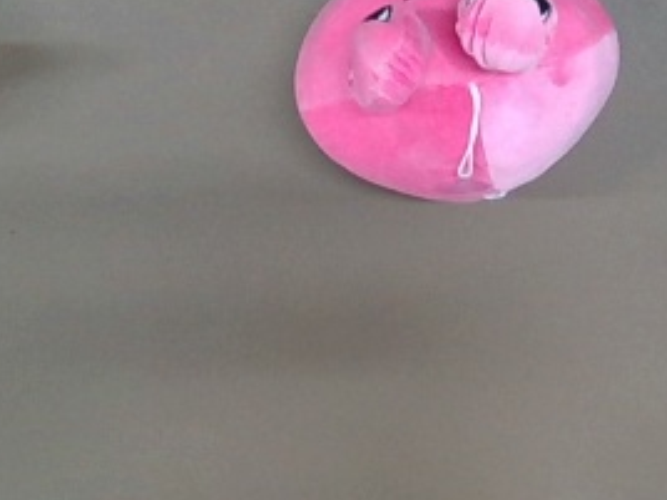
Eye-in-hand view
Q1. How far from the camera would you say the worktop near (431,409) is (millimetres)? No need to be exact. Write numbers in words.
A1. Seven hundred millimetres.

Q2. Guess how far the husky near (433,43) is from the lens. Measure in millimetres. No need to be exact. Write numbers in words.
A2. No husky visible.

Q3. Let me know the depth of the surface at (494,48). Measure in millimetres. No need to be exact. Write numbers in words.
A3. Four hundred forty-nine millimetres.

